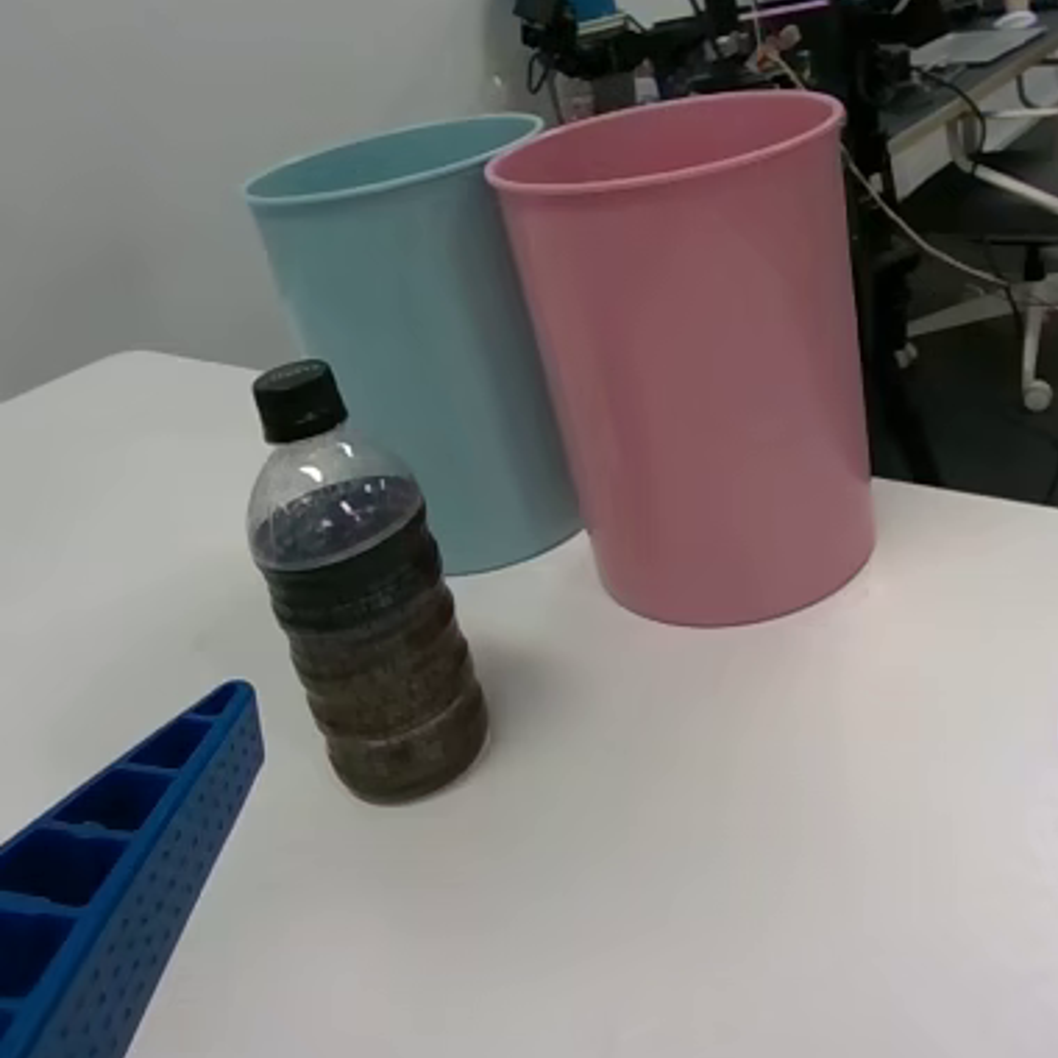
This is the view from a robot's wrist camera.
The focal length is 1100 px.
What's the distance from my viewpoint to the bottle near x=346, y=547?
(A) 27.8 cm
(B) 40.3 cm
B
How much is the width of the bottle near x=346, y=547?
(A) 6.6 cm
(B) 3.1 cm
A
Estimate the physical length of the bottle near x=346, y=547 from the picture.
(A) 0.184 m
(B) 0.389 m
A
